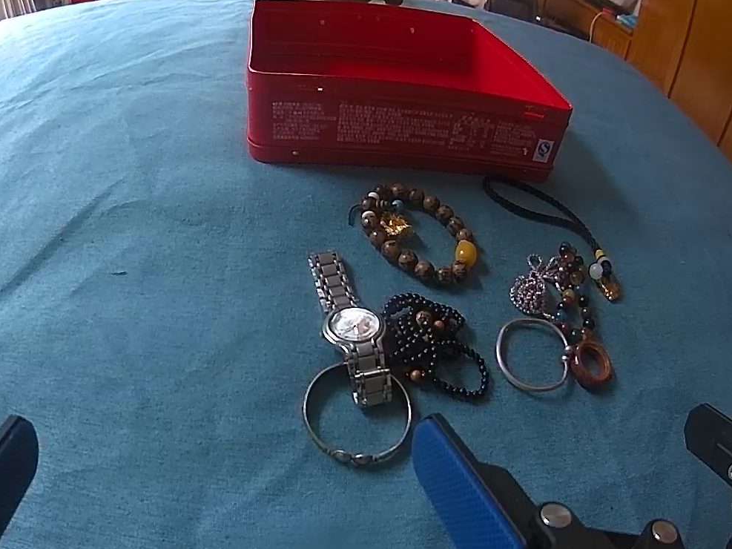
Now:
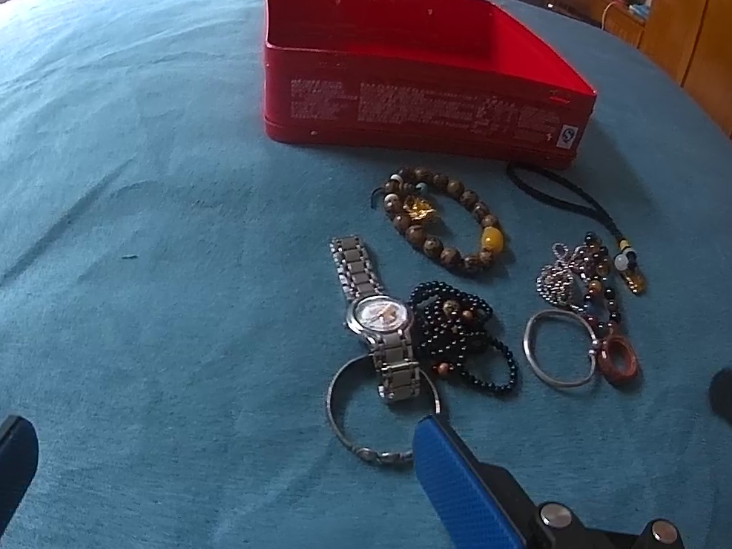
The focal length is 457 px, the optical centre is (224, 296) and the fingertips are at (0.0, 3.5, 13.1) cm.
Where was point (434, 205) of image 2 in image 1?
[409, 220]
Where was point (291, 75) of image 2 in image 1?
[272, 98]
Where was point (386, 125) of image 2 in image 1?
[364, 144]
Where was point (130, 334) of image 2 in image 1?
[119, 345]
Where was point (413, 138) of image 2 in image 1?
[391, 155]
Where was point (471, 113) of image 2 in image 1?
[447, 130]
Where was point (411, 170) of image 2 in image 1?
[388, 187]
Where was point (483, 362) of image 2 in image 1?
[454, 368]
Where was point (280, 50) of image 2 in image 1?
[262, 75]
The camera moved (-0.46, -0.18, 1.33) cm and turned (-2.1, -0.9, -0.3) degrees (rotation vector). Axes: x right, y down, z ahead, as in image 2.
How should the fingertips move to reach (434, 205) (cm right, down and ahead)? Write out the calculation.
Same point in image 1: (409, 220)
Lens distortion: too large to triangulate
Estimated depth ≈ 25.1 cm
Right of the camera ≈ 12.6 cm
Down from the camera ≈ -5.5 cm
From the fingertips = (right, down, depth) - fingertips = (12.6, -5.5, 25.1) - (0.0, 3.5, 13.1) = (12.6, -9.0, 12.0) cm
Between the fingers? no
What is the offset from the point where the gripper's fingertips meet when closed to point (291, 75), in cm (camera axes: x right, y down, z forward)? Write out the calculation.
Same point in image 1: (272, 98)
Lens distortion: too large to triangulate
Estimated depth ≈ 25.7 cm
Right of the camera ≈ 4.1 cm
Down from the camera ≈ -13.7 cm
From the fingertips = (right, down, depth) - fingertips = (4.1, -13.7, 25.7) - (0.0, 3.5, 13.1) = (4.1, -17.2, 12.6) cm
Between the fingers? no
